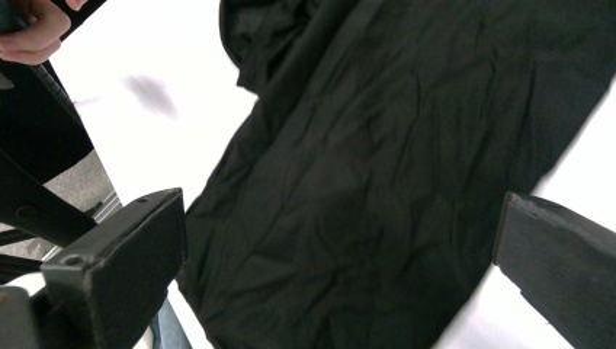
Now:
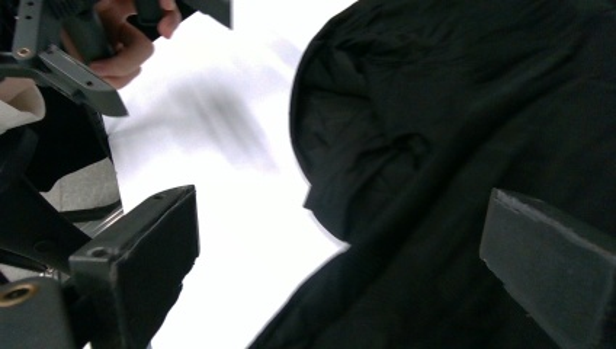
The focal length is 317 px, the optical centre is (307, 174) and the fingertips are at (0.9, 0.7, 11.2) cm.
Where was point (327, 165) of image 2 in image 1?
[252, 52]
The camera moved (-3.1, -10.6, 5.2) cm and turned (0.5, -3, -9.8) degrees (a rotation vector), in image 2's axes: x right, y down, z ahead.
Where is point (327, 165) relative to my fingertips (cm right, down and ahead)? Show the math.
In image 1: (252, 52)
Lens distortion: small
Without the rotation = (252, 52) rotated by (-0.5, 3, 9.8) degrees = (290, 50)
Disparity in y = 50 - 165 = -115 px
Pixels from centre = 50 - 174 = -124 px
Depth = (focal length * move down - pixels from centre * move ahead) / disparity = (317 * (-10.6) - (-124) * 5.2) / (-115) = (-3360.2 - (-644.8)) / (-115) = -2715.4 / (-115) = 23.6 cm
Right of the camera = (x - centre x) * depth / focal length = (327 - 307) * 23.6 / 317 = 1.5 cm
Down from the camera = (y - centre y) * depth / focal length = (165 - 174) * 23.6 / 317 = -0.7 cm
Offset = (right, down, depth) - fingertips = (1.5, -0.7, 23.6) - (0.9, 0.7, 11.2) = (0.6, -1.4, 12.4) cm
Between the fingers? no
